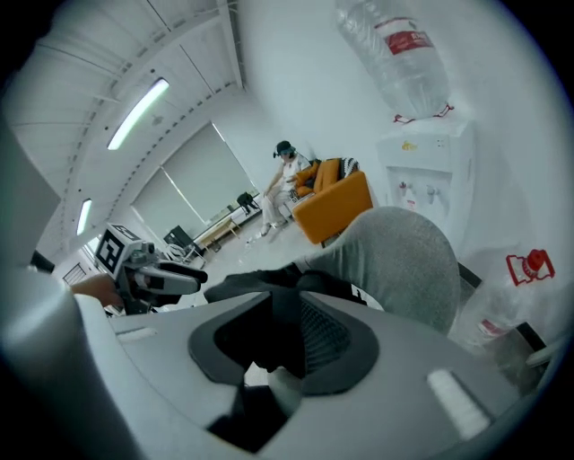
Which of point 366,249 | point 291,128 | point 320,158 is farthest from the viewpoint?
point 291,128

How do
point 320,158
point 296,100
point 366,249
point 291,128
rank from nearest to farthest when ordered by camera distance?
point 366,249, point 296,100, point 320,158, point 291,128

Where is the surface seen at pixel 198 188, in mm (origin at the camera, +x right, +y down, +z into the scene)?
(-2150, -954, 3006)

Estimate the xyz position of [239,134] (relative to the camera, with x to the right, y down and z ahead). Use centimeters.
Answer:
(-100.1, -200.4, 255.9)

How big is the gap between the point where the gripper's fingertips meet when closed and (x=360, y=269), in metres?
0.319

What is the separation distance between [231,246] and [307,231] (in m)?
2.027

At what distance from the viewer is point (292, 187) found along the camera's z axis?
174.5 cm

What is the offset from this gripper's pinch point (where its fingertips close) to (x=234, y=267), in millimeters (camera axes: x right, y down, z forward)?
(-758, 562, 1845)

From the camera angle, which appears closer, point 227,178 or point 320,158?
point 320,158

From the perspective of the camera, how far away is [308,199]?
3.472ft

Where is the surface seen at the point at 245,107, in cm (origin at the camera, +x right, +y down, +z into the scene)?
(-85.2, -255.1, 231.5)

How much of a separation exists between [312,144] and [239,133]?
1.972 meters

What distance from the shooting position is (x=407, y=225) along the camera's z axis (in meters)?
0.180

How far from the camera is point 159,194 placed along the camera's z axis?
9.289 feet

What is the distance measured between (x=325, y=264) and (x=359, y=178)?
91.3 centimetres

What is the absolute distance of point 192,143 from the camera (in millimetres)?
2533

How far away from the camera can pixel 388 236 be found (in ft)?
0.735

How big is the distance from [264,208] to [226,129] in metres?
2.163

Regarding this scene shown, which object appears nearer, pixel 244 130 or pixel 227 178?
pixel 244 130

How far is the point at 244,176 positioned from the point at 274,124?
4.475ft

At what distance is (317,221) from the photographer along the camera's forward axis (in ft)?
3.603

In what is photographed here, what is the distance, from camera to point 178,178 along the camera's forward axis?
2.809 meters

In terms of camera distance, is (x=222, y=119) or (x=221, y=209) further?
(x=221, y=209)

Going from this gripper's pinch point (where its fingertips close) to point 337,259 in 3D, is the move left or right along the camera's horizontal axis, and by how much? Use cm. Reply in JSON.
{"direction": "right", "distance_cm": 16.1}

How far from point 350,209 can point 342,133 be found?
24.83 inches

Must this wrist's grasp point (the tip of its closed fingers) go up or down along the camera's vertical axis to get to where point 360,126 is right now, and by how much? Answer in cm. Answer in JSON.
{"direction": "up", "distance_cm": 70.1}

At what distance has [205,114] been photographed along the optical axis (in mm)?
2230
